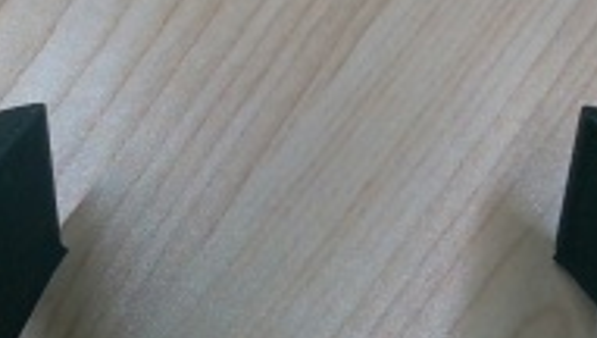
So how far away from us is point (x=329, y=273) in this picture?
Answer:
I'd say 0.105 meters.
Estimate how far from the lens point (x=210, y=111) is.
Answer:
Its depth is about 0.115 meters.
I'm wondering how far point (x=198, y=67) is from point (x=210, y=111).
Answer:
0.009 meters or so.
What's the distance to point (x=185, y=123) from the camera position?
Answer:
I'd say 0.114 meters.
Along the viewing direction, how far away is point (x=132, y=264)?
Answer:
Close to 0.104 meters.
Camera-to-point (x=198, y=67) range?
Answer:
About 0.118 meters from the camera.
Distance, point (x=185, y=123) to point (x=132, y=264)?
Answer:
I get 0.025 meters.
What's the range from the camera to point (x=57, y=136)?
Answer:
The depth is 0.112 meters.
